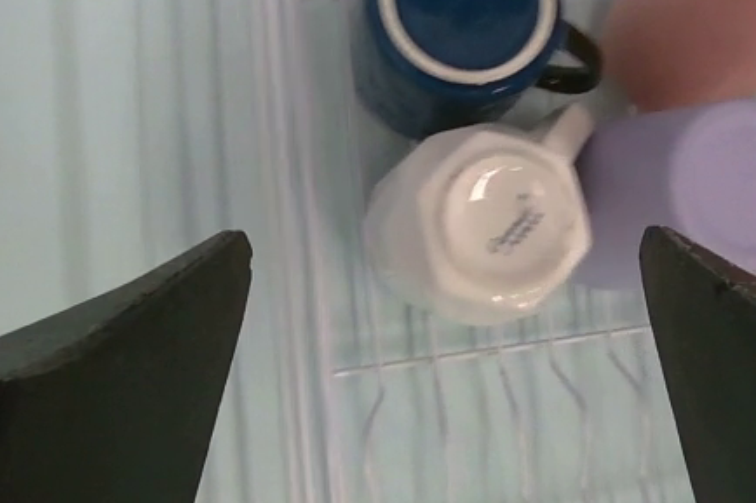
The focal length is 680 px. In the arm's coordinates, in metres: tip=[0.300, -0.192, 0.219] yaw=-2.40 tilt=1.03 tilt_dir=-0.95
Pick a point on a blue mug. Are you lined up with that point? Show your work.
Blue mug: pixel (464, 28)
Where the gripper would land if lowered vertically: (393, 249)
Error right in the picture ~ 0.029 m
Error up in the picture ~ 0.088 m
Picture right, in the arm's axes = (cos(yaw), sin(yaw)) = (cos(-2.40), sin(-2.40)) = (-0.737, -0.675)
Picture up, in the arm's axes = (-sin(yaw), cos(yaw)) = (0.675, -0.737)
Move = error right * picture right + error up * picture up = 0.029 * (-0.737, -0.675) + 0.088 * (0.675, -0.737) = (0.038, -0.084) m
Target = tip + move = (0.300, -0.192) + (0.038, -0.084) = (0.338, -0.276) m
Length of the move = sqrt(0.038**2 + (-0.084)**2) = 0.092 m
Lined up (within 0.02 m)? 0.092 >= 0.02, so no
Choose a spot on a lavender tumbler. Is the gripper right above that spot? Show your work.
Lavender tumbler: pixel (727, 174)
Where the gripper would land if lowered vertically: (393, 249)
Error right in the picture ~ 0.109 m
Error up in the picture ~ 0.024 m
Picture right, in the arm's axes = (cos(yaw), sin(yaw)) = (cos(-2.40), sin(-2.40)) = (-0.737, -0.675)
Picture up, in the arm's axes = (-sin(yaw), cos(yaw)) = (0.675, -0.737)
Move = error right * picture right + error up * picture up = 0.109 * (-0.737, -0.675) + 0.024 * (0.675, -0.737) = (-0.064, -0.091) m
Target = tip + move = (0.300, -0.192) + (-0.064, -0.091) = (0.236, -0.283) m
Length of the move = sqrt((-0.064)**2 + (-0.091)**2) = 0.111 m
Lined up (within 0.02 m)? 0.111 >= 0.02, so no
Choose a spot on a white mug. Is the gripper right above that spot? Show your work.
White mug: pixel (478, 223)
Where the gripper would land if lowered vertically: (393, 249)
Error right in the picture ~ 0.027 m
Error up in the picture ~ 0.008 m
Picture right, in the arm's axes = (cos(yaw), sin(yaw)) = (cos(-2.40), sin(-2.40)) = (-0.737, -0.675)
Picture up, in the arm's axes = (-sin(yaw), cos(yaw)) = (0.675, -0.737)
Move = error right * picture right + error up * picture up = 0.027 * (-0.737, -0.675) + 0.008 * (0.675, -0.737) = (-0.014, -0.024) m
Target = tip + move = (0.300, -0.192) + (-0.014, -0.024) = (0.286, -0.216) m
Length of the move = sqrt((-0.014)**2 + (-0.024)**2) = 0.028 m
Lined up (within 0.02 m)? 0.028 >= 0.02, so no
